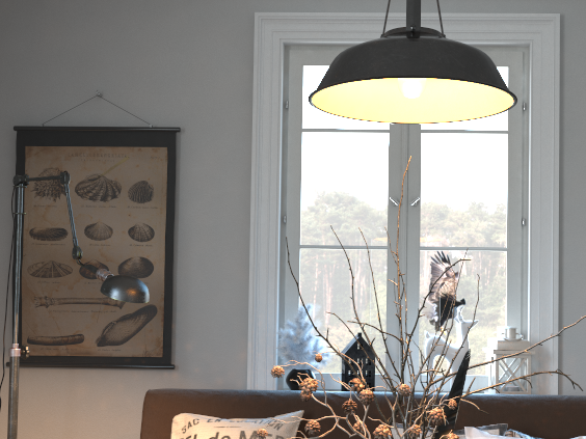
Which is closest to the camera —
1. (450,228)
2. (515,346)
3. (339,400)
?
(339,400)

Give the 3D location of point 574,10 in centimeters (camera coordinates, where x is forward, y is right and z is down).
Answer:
(430, 132, -98)

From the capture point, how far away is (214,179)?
4.43 metres

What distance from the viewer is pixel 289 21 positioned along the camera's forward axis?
4433 millimetres

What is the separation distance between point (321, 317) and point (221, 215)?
0.67 metres

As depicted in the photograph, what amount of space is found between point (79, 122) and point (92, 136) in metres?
0.12

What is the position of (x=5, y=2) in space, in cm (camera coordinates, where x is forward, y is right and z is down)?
(463, -137, -104)

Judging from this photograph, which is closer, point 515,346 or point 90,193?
point 515,346

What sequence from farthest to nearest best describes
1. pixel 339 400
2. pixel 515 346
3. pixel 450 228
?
pixel 450 228 → pixel 515 346 → pixel 339 400

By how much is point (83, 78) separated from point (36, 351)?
1.31 meters

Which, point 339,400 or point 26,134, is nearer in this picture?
point 339,400

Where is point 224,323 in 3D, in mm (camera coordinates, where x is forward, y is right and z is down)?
(4352, -317, 489)

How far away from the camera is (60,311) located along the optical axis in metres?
4.41

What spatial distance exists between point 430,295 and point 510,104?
7.10 feet

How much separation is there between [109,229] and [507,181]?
6.19 ft

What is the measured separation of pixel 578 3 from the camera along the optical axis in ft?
14.1

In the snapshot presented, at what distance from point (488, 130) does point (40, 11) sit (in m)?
2.22

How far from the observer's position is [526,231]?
14.0 feet

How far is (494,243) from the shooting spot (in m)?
4.28

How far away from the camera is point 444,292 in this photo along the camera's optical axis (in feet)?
14.1

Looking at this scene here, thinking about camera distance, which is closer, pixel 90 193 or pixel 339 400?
pixel 339 400

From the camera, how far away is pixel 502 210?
4.29m

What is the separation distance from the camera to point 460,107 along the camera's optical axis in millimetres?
2403
